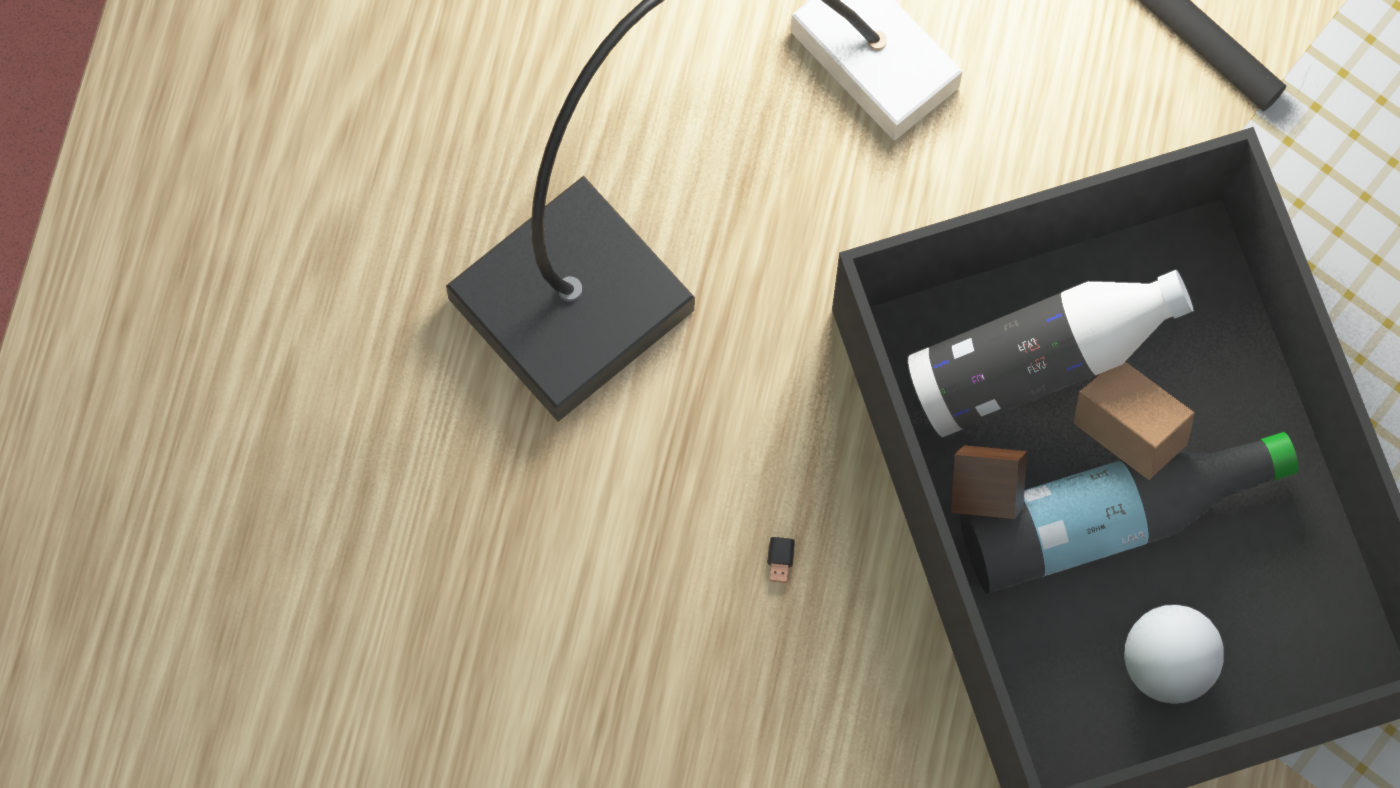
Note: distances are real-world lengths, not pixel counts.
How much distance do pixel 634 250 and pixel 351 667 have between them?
0.352 meters

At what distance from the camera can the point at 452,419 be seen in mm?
2434

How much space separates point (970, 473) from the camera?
232.4 centimetres

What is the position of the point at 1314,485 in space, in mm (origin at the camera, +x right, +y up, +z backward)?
(429, -64, -2420)

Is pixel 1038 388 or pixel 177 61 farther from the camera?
pixel 177 61

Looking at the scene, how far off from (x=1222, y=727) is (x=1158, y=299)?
29.8 cm

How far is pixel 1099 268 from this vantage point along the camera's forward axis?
2468 mm

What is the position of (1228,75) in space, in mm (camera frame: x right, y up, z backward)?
(381, 230, -2499)

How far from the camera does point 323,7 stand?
8.296 feet

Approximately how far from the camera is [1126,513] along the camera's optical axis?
2353 mm

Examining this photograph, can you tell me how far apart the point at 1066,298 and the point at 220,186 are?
0.615m

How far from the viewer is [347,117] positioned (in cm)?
250.3

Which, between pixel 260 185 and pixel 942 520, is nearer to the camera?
pixel 942 520

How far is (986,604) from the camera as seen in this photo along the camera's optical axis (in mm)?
2393

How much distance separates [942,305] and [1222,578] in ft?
0.904

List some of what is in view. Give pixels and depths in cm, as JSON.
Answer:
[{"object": "box", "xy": [1134, 418], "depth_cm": 233.9}, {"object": "plug", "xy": [780, 558], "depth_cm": 239.5}]

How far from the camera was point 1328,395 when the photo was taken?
2367 millimetres
